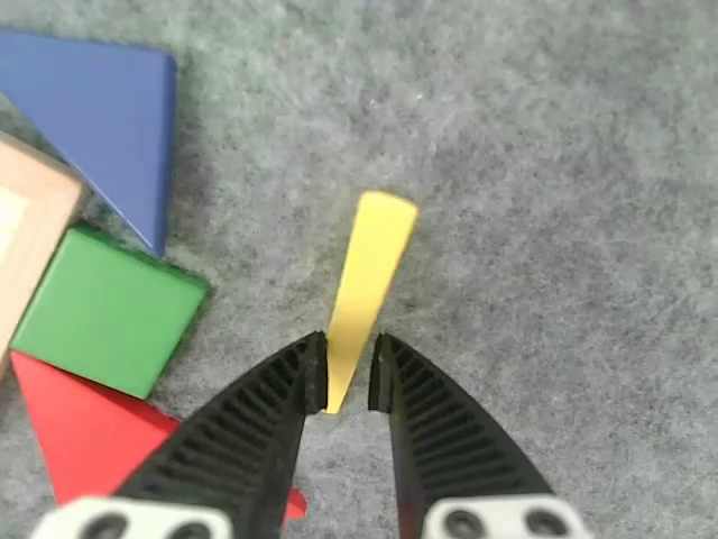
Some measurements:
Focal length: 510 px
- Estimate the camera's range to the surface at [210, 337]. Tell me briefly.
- It's about 0.16 m away.
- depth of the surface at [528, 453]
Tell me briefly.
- About 0.18 m from the camera.
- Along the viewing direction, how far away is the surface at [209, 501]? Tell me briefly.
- Estimated at 0.08 m.
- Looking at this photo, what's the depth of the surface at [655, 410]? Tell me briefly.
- It's about 0.19 m away.
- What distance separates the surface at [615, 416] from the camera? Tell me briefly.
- That's 0.19 m.
